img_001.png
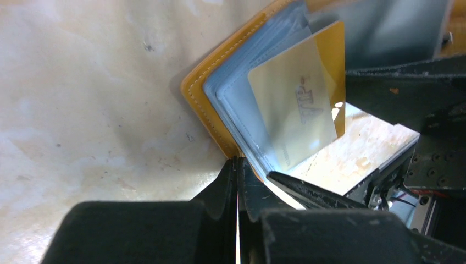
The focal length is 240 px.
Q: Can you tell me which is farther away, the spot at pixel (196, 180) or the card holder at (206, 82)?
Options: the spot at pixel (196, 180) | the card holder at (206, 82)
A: the spot at pixel (196, 180)
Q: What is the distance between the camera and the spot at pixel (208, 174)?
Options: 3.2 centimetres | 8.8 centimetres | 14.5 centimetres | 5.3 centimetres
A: 14.5 centimetres
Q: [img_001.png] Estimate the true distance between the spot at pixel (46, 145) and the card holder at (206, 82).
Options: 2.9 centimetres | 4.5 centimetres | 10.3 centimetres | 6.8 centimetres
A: 6.8 centimetres
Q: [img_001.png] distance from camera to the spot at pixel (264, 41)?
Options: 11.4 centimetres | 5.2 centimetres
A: 11.4 centimetres
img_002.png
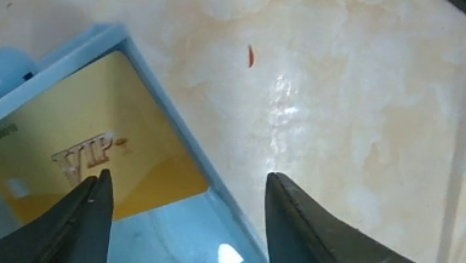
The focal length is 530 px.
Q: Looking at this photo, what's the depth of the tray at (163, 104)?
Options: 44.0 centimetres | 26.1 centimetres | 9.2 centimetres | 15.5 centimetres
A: 15.5 centimetres
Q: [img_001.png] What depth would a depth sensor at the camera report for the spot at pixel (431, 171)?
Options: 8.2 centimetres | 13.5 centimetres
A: 13.5 centimetres
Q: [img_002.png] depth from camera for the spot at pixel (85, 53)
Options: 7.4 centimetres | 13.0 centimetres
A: 13.0 centimetres
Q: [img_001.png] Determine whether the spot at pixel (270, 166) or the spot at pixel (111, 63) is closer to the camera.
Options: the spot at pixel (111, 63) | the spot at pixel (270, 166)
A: the spot at pixel (111, 63)
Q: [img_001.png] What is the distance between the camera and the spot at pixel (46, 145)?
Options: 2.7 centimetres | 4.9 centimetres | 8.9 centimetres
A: 8.9 centimetres
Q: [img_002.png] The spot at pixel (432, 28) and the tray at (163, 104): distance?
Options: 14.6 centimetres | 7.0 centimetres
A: 14.6 centimetres
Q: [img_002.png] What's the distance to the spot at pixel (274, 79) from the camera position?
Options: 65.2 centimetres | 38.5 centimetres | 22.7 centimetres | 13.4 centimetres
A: 22.7 centimetres
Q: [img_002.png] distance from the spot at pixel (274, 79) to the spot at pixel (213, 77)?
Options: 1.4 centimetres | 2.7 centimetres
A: 2.7 centimetres
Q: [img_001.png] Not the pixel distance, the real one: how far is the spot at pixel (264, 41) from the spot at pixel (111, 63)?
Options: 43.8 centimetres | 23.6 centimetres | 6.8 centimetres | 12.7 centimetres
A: 6.8 centimetres
